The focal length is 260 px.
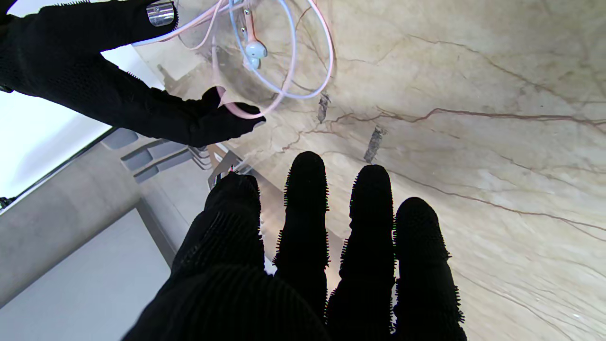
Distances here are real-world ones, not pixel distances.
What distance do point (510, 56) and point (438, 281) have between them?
90 mm

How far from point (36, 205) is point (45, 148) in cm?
67.4

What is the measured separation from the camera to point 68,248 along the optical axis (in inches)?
27.70

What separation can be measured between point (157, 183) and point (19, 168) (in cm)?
102.6

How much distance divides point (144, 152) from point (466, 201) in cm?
96.9

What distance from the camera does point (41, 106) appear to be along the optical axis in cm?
119.3

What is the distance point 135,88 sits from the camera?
18.4 cm

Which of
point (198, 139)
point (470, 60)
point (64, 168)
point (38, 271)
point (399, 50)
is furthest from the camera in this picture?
point (64, 168)

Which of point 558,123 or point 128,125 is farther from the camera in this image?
point 128,125

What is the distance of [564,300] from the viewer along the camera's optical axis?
167 mm

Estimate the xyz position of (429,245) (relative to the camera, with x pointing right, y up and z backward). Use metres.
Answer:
(0.053, -0.026, -0.103)

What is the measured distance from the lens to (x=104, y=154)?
87.1 cm

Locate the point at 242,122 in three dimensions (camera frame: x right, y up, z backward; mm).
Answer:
(-44, 47, -215)

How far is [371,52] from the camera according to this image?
0.145m

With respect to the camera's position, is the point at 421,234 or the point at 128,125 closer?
the point at 421,234

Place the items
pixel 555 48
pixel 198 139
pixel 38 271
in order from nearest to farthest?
pixel 555 48 → pixel 198 139 → pixel 38 271

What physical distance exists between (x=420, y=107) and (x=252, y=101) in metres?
0.235

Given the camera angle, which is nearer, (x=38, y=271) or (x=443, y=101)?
(x=443, y=101)

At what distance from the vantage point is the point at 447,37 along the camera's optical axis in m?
0.110

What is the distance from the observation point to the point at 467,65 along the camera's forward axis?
0.366ft

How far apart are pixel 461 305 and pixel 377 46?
0.309 meters

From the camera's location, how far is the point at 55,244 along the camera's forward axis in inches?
28.48

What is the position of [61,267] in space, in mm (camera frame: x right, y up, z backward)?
(-611, -230, -667)
